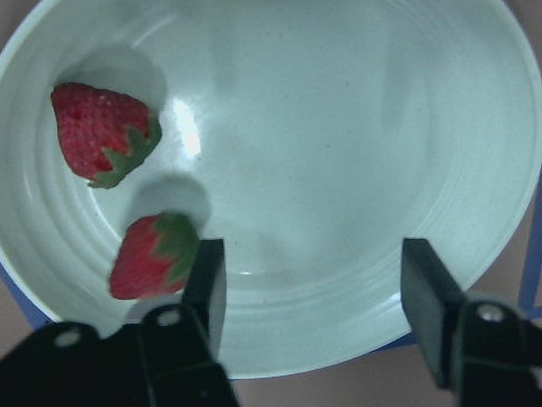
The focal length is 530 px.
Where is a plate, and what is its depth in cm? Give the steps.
Location: (341, 82)
Opposite edges: (4, 49), (521, 218)
Span in the image = √((521 − 4)² + (218 − 49)²) = 544 px
Real span ≈ 18.8 cm
Distance = focal length × real span / span in the image = 530 × 18.8 / 544 = 18.3 cm
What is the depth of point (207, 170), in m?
0.20
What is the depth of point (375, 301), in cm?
23.8
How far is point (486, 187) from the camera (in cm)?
20.9
